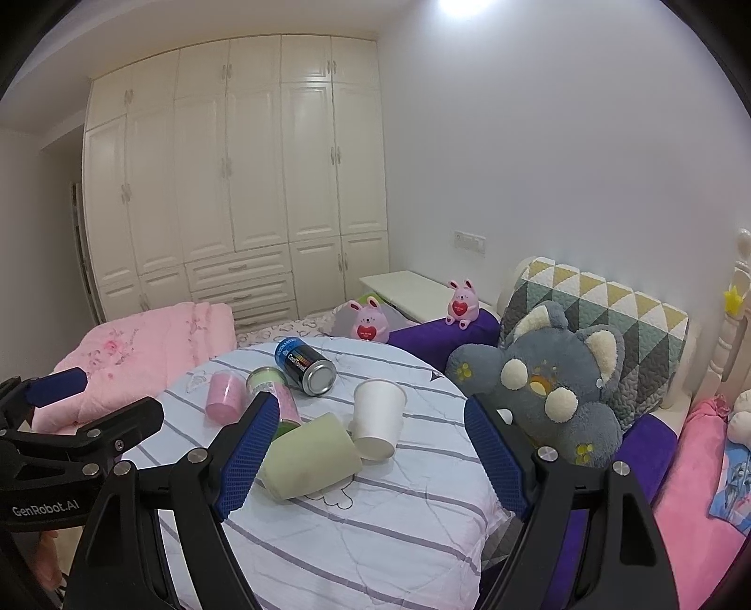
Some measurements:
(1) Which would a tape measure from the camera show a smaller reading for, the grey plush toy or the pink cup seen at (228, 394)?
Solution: the pink cup
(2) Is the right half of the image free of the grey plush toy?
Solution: no
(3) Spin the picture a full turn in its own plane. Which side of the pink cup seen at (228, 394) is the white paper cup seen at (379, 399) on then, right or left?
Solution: right
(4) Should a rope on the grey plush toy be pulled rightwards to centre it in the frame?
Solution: no
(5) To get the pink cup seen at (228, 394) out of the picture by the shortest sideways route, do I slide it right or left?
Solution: left
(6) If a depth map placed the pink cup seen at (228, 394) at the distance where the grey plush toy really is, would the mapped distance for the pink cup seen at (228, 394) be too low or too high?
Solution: too high
